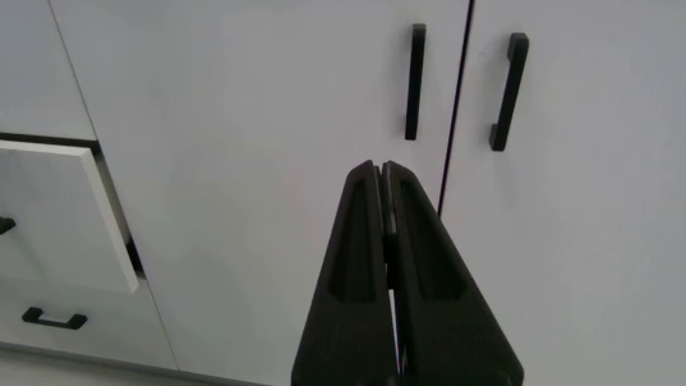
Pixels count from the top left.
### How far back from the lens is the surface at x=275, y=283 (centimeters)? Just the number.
58.6

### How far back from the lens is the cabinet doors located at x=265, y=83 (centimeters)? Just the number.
42.5

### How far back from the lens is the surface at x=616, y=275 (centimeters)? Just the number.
51.2

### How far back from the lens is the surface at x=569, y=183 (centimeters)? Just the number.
45.0

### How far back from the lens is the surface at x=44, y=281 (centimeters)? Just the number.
66.3

